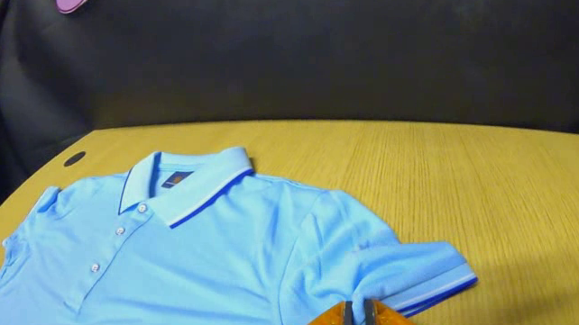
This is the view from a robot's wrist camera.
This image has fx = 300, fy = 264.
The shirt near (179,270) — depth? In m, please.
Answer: 0.198 metres
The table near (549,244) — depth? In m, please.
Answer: 0.136 metres
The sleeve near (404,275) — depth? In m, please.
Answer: 0.144 metres
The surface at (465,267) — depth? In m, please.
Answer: 0.139 metres
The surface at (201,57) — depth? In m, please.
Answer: 0.396 metres
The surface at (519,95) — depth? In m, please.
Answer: 0.289 metres
